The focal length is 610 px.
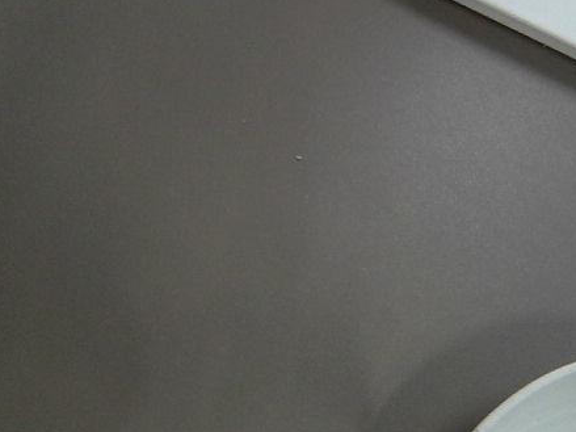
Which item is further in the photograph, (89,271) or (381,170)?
(381,170)

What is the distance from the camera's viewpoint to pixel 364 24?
10.27 inches

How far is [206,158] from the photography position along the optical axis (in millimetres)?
227

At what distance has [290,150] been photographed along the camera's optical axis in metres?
0.235

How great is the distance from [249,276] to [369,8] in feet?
0.428

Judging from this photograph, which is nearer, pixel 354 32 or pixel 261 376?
pixel 261 376

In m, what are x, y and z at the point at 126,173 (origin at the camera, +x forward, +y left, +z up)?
(0.219, 0.056, 0.015)

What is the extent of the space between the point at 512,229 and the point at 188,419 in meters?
0.145

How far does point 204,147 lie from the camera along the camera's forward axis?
22.8 centimetres

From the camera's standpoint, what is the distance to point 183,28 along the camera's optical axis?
0.794 feet

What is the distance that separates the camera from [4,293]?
0.651 feet

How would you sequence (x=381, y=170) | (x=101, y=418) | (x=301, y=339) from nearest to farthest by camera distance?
(x=101, y=418), (x=301, y=339), (x=381, y=170)

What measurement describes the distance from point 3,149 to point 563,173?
8.66 inches

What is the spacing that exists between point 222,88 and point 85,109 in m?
0.050

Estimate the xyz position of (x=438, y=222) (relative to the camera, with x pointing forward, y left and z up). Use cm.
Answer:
(23.8, -6.0, -0.3)

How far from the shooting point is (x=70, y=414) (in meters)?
0.191

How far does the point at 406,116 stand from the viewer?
9.87 inches

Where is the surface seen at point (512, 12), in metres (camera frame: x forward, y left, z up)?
(0.267, -0.100, 0.090)

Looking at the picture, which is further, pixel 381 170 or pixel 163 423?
pixel 381 170

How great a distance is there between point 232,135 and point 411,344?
10.2cm

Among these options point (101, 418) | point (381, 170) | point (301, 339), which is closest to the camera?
point (101, 418)

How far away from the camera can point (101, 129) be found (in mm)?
222

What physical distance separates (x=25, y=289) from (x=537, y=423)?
17.7 cm
